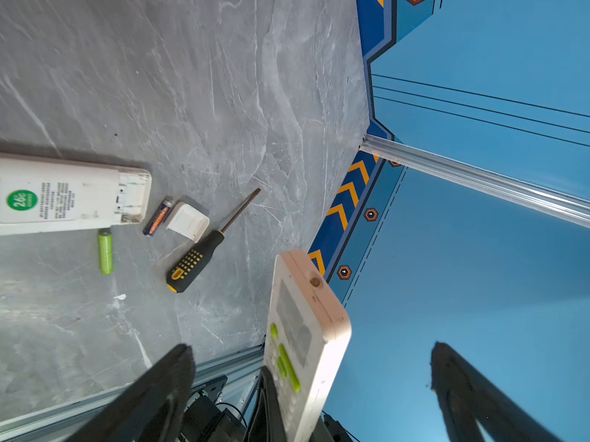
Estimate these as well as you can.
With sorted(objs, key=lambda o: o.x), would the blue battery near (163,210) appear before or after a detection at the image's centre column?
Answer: before
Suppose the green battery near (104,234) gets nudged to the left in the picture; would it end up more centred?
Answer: no
